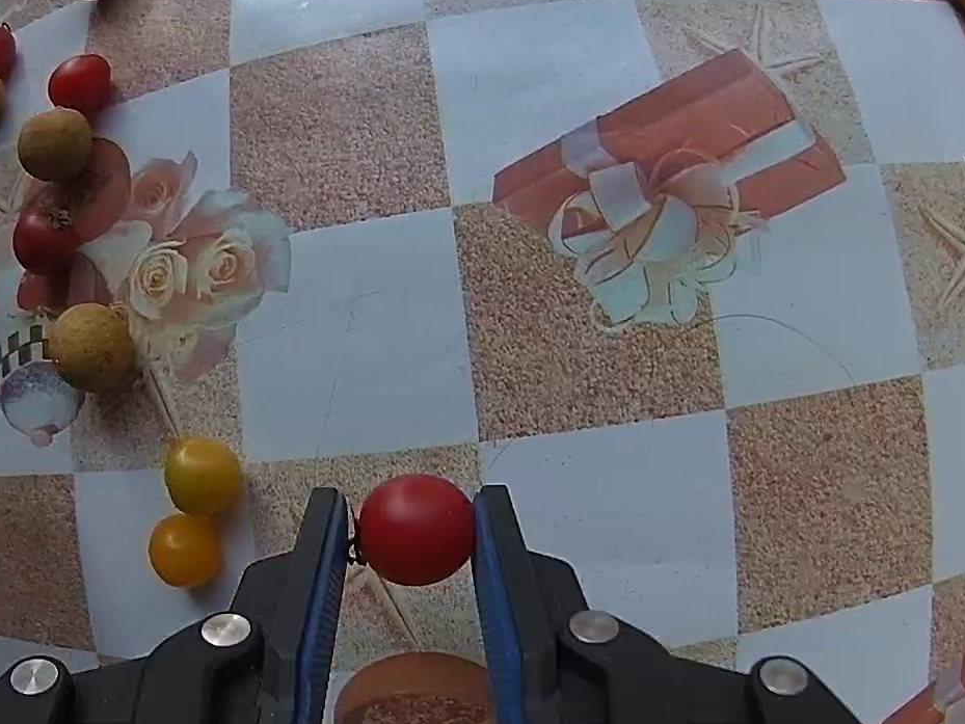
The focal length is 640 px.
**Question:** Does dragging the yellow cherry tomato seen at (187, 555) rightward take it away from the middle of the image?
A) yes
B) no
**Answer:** B)

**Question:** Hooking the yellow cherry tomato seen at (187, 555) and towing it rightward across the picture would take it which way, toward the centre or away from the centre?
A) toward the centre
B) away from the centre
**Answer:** A)

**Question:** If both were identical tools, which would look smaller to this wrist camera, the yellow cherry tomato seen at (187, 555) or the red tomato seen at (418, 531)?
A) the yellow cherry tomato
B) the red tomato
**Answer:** A)

